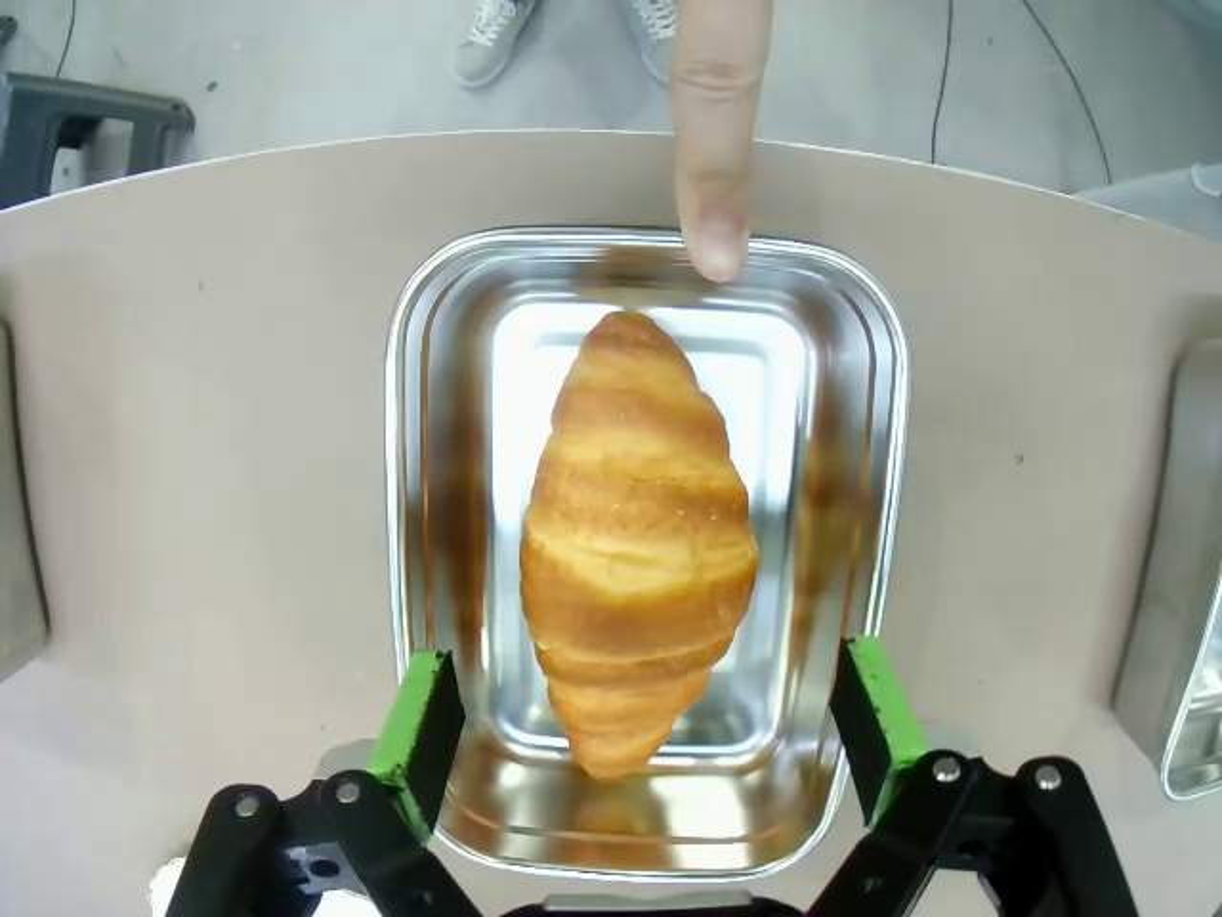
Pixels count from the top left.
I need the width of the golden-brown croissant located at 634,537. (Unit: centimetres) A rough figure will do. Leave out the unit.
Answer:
7
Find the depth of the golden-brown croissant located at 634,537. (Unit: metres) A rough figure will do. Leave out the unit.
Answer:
0.18
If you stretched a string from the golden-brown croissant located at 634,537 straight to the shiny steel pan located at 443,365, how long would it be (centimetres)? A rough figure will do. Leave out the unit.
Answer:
7
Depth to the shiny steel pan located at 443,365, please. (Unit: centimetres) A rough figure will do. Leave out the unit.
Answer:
18
